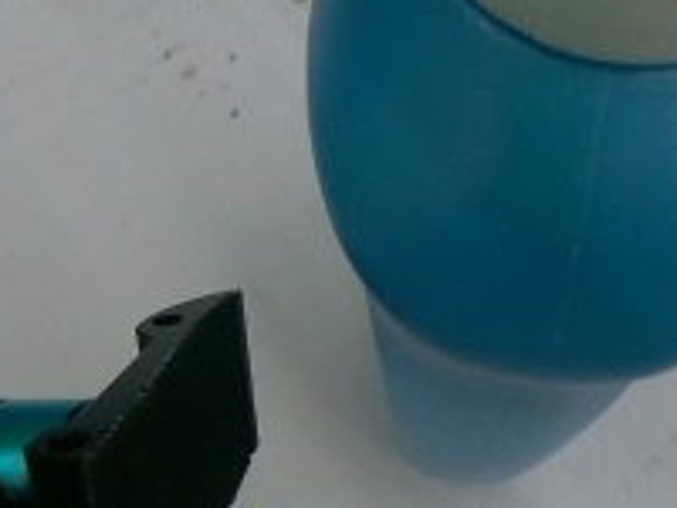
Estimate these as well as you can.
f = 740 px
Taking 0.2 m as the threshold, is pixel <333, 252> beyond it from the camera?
Yes
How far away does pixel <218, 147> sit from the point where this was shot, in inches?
About 10.0 in
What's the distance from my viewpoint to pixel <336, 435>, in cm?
About 21.9 cm
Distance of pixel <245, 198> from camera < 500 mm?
Yes
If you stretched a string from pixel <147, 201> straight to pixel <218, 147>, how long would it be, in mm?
About 29 mm
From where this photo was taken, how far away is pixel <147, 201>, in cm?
About 24.9 cm
